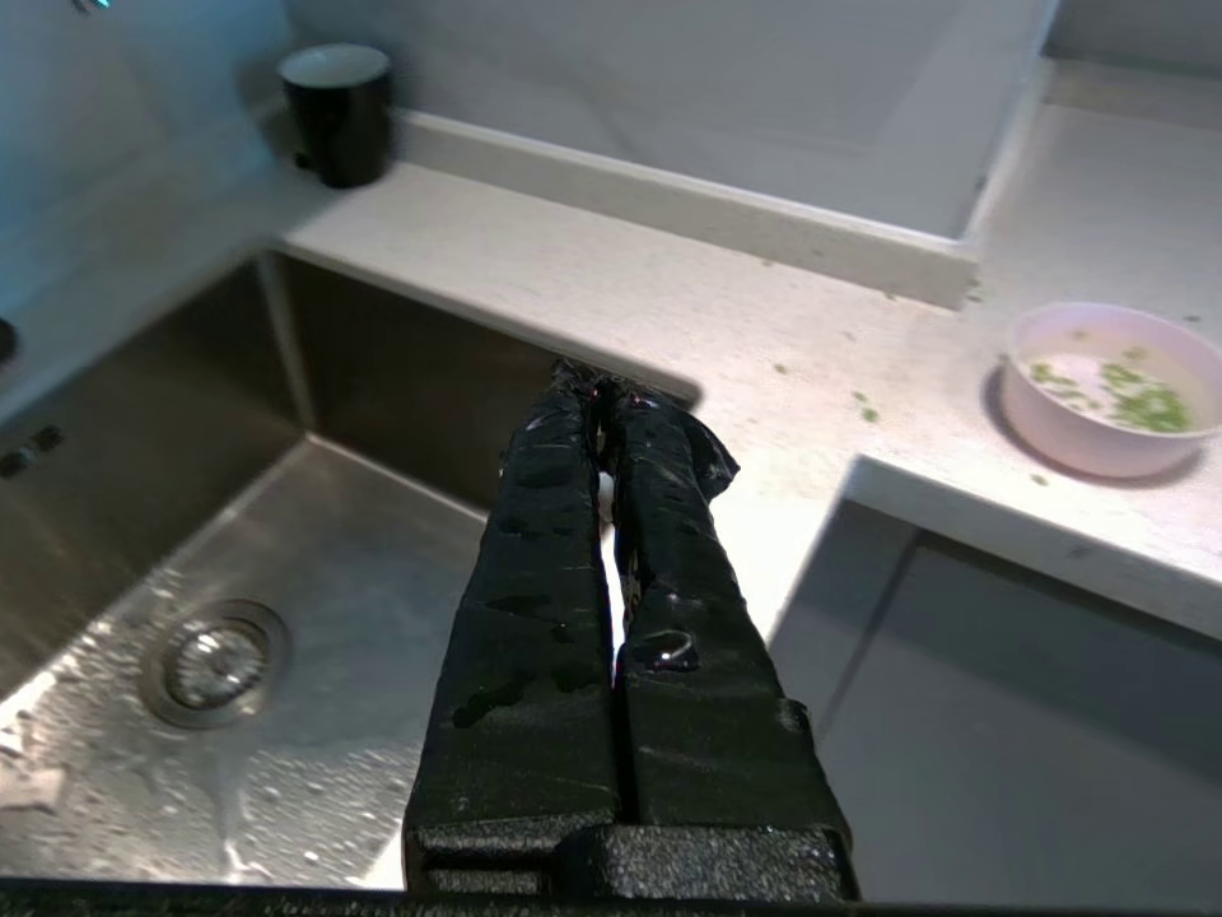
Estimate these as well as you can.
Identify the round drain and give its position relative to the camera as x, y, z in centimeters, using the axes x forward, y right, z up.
(66.2, -23.6, -15.7)
